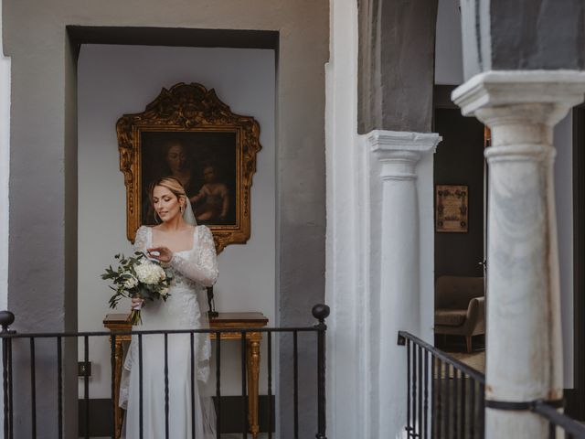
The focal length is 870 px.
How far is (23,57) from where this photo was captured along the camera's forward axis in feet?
14.7

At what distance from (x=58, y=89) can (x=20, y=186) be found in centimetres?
54

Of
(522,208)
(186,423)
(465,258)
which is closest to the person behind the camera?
(522,208)

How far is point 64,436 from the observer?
14.7ft

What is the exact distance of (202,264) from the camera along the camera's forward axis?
5.05 m

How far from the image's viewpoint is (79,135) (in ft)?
21.5

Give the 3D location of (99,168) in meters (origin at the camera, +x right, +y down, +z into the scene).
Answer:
(-1.47, -0.39, 6.59)

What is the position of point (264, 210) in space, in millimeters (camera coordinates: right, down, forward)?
(-216, -67, 6723)

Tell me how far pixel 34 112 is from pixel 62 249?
719mm

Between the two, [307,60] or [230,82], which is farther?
[230,82]

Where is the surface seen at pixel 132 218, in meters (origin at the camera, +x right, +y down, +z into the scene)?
(-1.21, -0.01, 6.59)

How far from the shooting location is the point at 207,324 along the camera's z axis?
5367mm

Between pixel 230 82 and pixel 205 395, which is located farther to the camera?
pixel 230 82

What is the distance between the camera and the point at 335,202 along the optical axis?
15.3 feet

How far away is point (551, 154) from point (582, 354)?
4431 millimetres

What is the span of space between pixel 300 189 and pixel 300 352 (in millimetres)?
867

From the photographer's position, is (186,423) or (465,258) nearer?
(186,423)

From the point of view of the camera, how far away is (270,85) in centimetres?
668

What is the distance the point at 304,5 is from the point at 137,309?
1955 mm

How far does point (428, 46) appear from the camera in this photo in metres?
4.48

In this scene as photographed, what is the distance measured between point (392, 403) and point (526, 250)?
182 centimetres

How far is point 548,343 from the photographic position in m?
2.85

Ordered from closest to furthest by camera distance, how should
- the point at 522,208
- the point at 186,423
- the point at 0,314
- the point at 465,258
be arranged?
the point at 522,208
the point at 0,314
the point at 186,423
the point at 465,258
